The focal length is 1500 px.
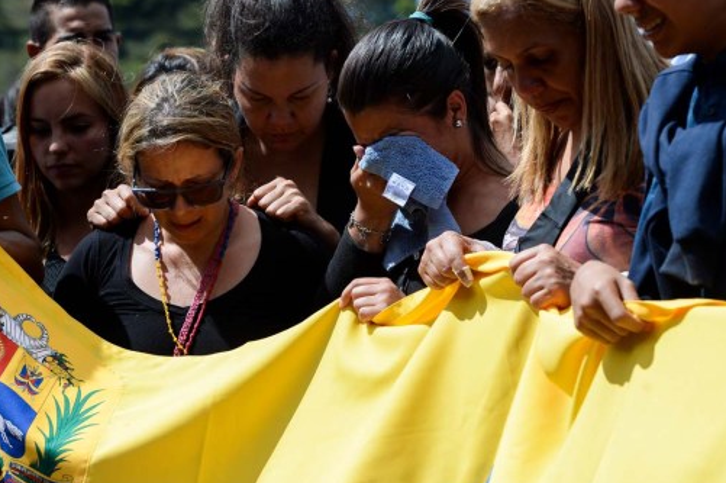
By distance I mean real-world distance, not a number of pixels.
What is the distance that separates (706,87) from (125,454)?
1.71 m

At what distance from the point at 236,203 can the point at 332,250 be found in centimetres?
31

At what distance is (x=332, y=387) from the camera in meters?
3.64

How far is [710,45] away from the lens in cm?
297

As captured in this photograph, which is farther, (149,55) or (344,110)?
(149,55)

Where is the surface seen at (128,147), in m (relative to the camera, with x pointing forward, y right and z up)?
(4.17, -0.65, 0.26)

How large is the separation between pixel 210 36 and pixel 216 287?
49.8 inches

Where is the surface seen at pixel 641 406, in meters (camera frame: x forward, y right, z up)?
(2.82, 0.52, -0.31)

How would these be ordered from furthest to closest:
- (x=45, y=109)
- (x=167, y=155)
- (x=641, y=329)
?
(x=45, y=109) > (x=167, y=155) > (x=641, y=329)

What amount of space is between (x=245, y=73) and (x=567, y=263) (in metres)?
1.88

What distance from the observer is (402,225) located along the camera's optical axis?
3.99 m

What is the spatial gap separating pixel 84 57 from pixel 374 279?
6.04 feet

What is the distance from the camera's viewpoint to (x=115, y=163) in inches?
197

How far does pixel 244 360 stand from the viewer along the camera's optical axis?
3758 mm

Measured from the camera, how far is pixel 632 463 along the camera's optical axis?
2.75 m

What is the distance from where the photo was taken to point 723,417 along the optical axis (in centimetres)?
266

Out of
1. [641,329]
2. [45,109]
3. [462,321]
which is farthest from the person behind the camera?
[45,109]

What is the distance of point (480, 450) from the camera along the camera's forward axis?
3.28 meters

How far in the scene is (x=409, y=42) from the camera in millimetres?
4128

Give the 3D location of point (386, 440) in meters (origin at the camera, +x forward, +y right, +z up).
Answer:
(3.40, 0.05, -0.45)

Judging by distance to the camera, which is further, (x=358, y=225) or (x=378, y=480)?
(x=358, y=225)

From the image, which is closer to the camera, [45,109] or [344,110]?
[344,110]

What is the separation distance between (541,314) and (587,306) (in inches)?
11.9
